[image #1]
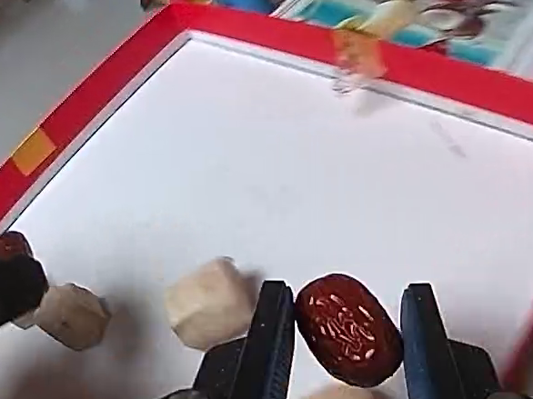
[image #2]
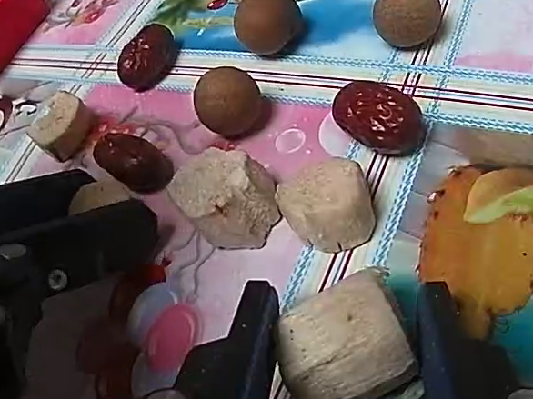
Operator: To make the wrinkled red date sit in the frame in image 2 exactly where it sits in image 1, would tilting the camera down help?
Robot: No
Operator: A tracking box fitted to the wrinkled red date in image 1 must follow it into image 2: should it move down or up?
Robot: Up
